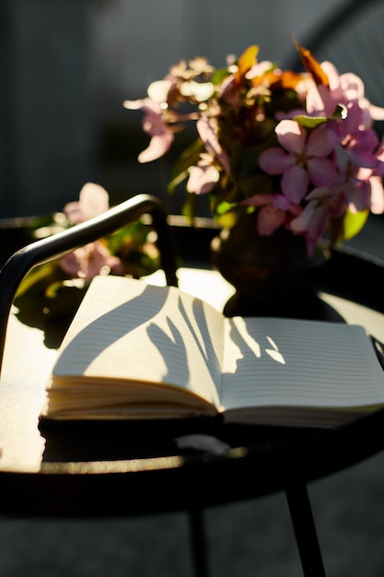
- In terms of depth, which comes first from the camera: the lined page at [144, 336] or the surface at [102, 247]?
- The closer one is the lined page at [144, 336].
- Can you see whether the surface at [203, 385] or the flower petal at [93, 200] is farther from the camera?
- The farther one is the flower petal at [93, 200].
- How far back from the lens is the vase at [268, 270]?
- Estimated at 1150mm.
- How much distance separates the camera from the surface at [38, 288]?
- Around 1163mm.
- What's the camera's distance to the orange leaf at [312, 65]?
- Looks like 1077mm.
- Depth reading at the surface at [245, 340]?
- Roughly 1033mm from the viewpoint.
